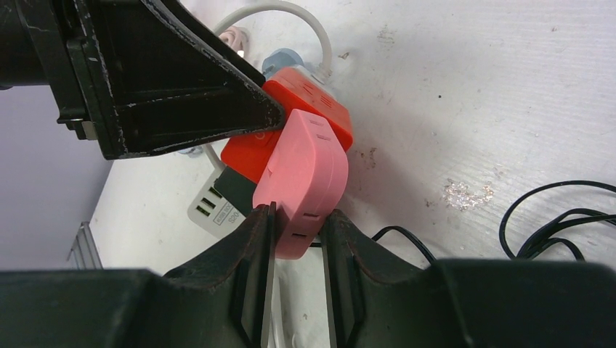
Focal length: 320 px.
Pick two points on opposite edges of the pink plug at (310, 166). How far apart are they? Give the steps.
Physical span ≈ 5.6 cm
Opposite edges: (278, 237), (329, 125)
Span in the image = sqrt((329 - 278)^2 + (237 - 125)^2) = 123 px
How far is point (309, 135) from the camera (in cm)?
13.5
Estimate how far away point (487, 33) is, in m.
0.193
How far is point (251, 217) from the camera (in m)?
0.125
